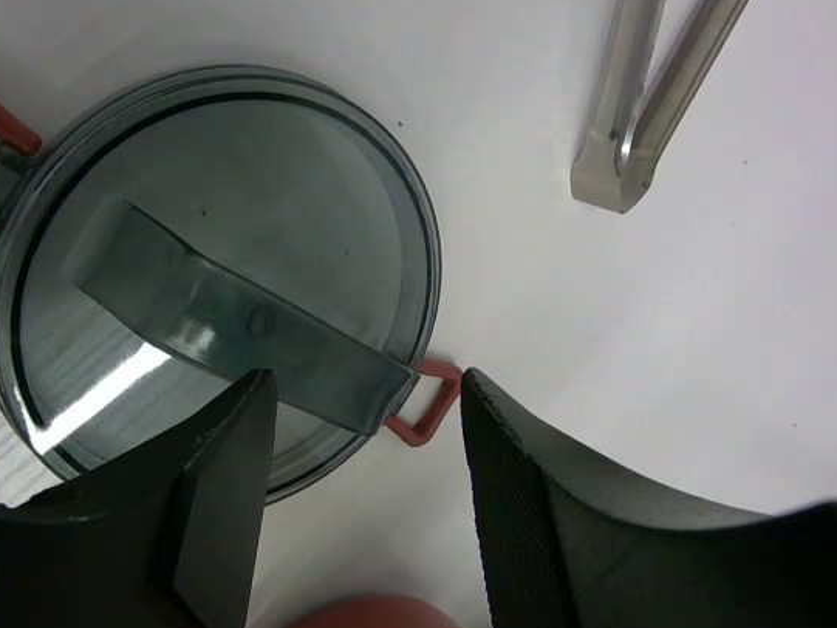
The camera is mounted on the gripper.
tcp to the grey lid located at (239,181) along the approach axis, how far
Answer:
~2.4 inches
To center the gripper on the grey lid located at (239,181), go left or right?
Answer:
left
